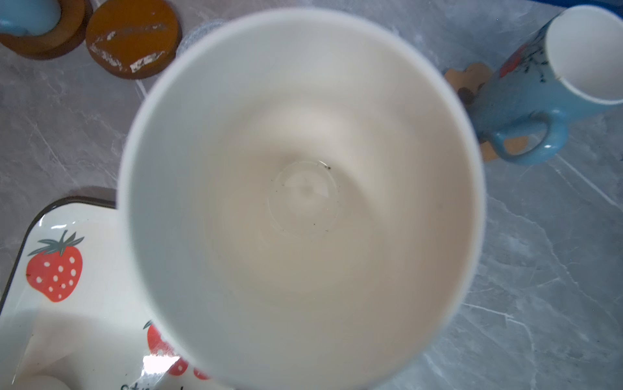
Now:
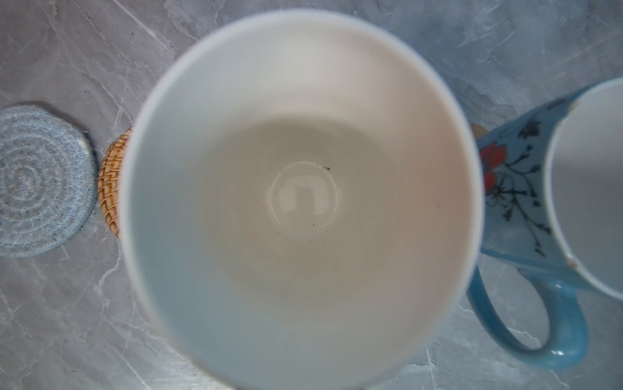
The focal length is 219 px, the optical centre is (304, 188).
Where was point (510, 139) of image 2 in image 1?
[530, 38]
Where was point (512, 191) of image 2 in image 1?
[530, 55]
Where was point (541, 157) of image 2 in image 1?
[545, 32]
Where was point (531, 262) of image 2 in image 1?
[538, 95]
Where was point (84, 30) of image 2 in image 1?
out of view
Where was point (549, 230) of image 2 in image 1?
[547, 62]
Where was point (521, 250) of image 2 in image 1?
[533, 88]
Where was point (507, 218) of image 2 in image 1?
[526, 71]
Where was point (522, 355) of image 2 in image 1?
[531, 151]
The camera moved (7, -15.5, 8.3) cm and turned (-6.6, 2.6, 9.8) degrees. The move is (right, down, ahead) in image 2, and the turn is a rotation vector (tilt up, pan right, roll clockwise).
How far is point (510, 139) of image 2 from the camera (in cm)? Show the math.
Same point in image 1: (530, 38)
Lens distortion: small, but non-square pixels can throw off triangulation
Depth by eye ≈ 10.0 cm
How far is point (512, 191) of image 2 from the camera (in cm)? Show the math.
Same point in image 1: (530, 55)
Lens distortion: small, but non-square pixels can throw off triangulation
Depth by eye ≈ 9.2 cm
